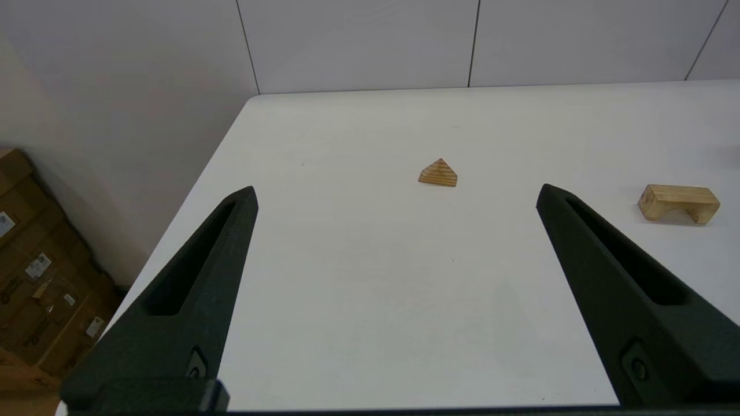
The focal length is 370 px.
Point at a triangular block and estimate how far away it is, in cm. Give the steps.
Location: (437, 174)
Edge pixels: (424, 169), (456, 174)
Size in the image = sqrt((456 - 424)^2 + (174 - 169)^2) = 32 px
True size: about 4.1 cm
Distance from the camera = focal length * true size / size in the image = 370 * 4.1 / 32 = 47.4 cm
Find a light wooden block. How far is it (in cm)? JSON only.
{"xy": [663, 198], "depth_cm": 39.5}
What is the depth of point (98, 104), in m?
0.73
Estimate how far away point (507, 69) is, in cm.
67.5
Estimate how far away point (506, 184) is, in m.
0.47
